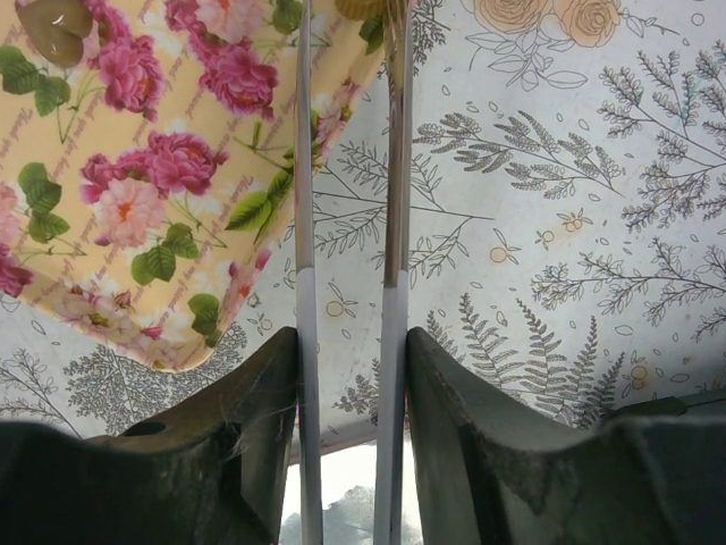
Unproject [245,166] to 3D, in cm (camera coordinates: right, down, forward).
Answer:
(-5.6, -5.0, 23.2)

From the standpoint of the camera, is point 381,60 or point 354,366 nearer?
point 381,60

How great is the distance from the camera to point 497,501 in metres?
0.053

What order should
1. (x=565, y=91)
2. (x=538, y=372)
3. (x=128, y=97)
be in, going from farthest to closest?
(x=538, y=372), (x=565, y=91), (x=128, y=97)

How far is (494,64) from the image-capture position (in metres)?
0.240

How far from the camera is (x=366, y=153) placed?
0.789ft

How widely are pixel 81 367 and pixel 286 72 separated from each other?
0.178 metres

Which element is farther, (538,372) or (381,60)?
(538,372)

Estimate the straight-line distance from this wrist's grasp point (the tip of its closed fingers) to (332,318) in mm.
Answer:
103

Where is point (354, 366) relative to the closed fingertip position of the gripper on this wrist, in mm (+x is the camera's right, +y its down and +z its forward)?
(-1, 29, 107)

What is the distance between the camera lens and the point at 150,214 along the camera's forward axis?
0.761 feet

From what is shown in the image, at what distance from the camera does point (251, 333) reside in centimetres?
24.9

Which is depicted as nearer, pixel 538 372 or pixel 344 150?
pixel 344 150

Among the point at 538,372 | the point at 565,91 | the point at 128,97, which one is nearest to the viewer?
the point at 128,97

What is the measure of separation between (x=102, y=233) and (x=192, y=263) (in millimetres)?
44

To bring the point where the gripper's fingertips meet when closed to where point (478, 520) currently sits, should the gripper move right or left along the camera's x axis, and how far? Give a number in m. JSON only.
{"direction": "right", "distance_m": 0.018}

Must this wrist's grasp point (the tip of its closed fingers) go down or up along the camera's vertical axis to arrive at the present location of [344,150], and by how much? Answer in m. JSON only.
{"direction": "up", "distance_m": 0.079}

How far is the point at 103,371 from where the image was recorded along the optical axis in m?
0.245

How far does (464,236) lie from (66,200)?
193 mm

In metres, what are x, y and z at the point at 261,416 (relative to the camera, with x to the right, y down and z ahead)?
(-0.019, 0.026, 0.090)

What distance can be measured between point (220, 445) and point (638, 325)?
10.32 inches

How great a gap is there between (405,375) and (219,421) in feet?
0.224

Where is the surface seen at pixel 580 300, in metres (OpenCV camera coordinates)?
(0.115, 0.015, 0.262)

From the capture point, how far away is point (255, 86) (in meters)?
0.227

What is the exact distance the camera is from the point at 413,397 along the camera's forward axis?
0.125 m

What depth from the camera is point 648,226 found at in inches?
10.19

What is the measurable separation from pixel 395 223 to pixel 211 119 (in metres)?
0.125
